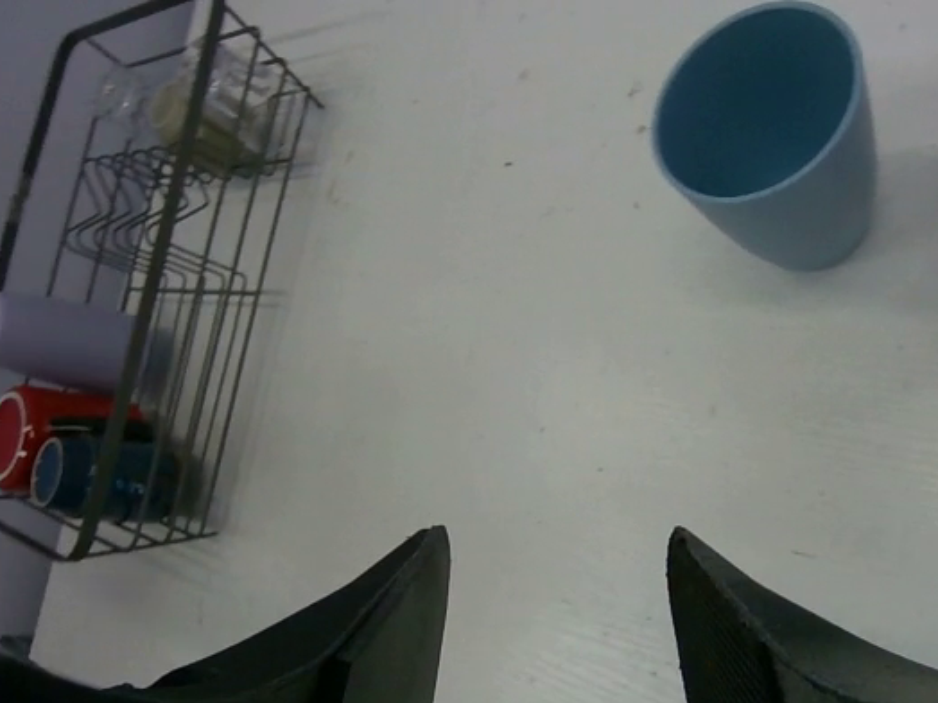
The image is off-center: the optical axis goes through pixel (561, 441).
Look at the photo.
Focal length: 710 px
**Locate the dark blue cup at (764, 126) relative to the gripper fingertips. Express the answer as x, y, z in cm on the camera axes x forward, y right, z down.**
[16.4, 9.3, -15.9]

